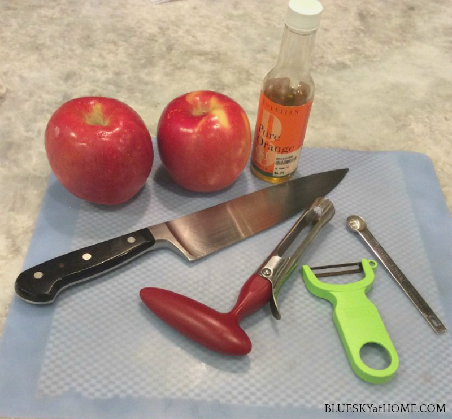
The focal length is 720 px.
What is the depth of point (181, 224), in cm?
58.1
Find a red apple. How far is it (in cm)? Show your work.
Position in the image: (99, 149)
Endpoints: (59, 108), (139, 190)
Size in pixels = sqrt((139 - 59)^2 + (190 - 108)^2) = 115 px
True size ≈ 9.0 cm
Distance from the camera = focal length * true size / size in pixels = 720 * 9.0 / 115 = 56.3 cm
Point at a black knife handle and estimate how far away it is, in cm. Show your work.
Position in the image: (79, 266)
Endpoints: (16, 292), (153, 236)
Size in pixels = sqrt((153 - 16)^2 + (292 - 236)^2) = 148 px
True size ≈ 11.1 cm
Distance from the camera = focal length * true size / size in pixels = 720 * 11.1 / 148 = 54.0 cm
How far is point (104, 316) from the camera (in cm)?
53.9
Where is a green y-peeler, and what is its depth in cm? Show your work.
Position in the image: (355, 318)
Endpoints: (330, 266), (386, 381)
Size in pixels = sqrt((386 - 330)^2 + (381 - 266)^2) = 128 px
True size ≈ 9.5 cm
Distance from the camera = focal length * true size / size in pixels = 720 * 9.5 / 128 = 53.4 cm
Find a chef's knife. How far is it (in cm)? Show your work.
Position in the image: (178, 234)
Endpoints: (15, 288), (347, 171)
Size in pixels = sqrt((347 - 15)^2 + (288 - 171)^2) = 352 px
True size ≈ 28.3 cm
Distance from the camera = focal length * true size / size in pixels = 720 * 28.3 / 352 = 57.9 cm
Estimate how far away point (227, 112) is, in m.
0.58
